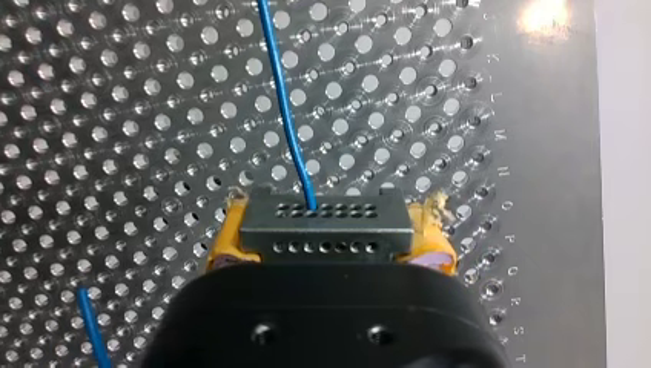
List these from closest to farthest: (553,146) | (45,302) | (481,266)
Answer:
1. (553,146)
2. (481,266)
3. (45,302)

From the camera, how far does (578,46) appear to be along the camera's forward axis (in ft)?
0.756

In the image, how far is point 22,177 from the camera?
0.287 metres

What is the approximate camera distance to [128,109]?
0.266 meters

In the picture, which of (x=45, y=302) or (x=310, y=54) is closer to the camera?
(x=310, y=54)

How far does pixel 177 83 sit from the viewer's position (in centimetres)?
25.9

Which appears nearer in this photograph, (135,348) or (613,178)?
(613,178)

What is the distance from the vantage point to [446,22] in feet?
0.769

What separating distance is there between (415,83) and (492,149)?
5.5 centimetres

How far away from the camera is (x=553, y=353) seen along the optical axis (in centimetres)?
27.9

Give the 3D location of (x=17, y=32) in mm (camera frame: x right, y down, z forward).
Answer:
(-174, -89, 261)

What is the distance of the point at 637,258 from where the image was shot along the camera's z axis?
26.3 cm

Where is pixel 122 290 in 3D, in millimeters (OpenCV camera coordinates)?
(-133, 66, 303)

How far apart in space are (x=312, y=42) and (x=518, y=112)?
0.115m

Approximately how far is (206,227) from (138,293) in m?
0.069

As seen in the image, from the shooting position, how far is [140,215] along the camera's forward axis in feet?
0.936

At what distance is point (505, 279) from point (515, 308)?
0.020 m
